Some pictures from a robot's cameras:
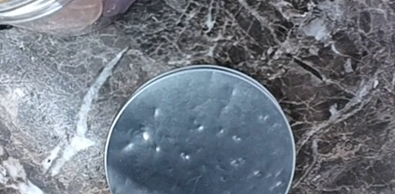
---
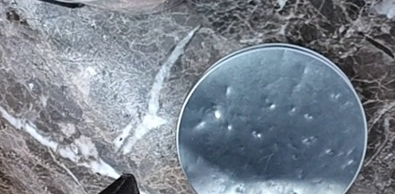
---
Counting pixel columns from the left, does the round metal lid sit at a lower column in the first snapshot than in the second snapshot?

Yes.

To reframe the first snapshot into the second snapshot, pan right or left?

Left.

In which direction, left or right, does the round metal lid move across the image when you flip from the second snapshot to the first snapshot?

Left.

